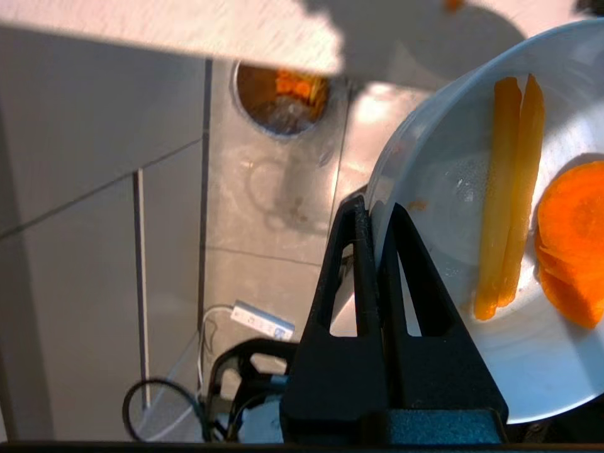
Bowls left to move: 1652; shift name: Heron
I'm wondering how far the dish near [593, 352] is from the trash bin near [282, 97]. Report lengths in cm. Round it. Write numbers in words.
eighty-nine centimetres
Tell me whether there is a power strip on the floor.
Yes, a white power strip is lying on the floor.
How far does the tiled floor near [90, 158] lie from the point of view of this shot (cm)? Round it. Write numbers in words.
sixty-two centimetres
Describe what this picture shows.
A black gripper is at the rim of a pale bowl holding orange slices and sticks that look like carrot, with a tiled floor, a round container and a power strip below.
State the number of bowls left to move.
1652 bowls
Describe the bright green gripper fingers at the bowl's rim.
The gripper fingers at the bowl's rim are black, not bright green.
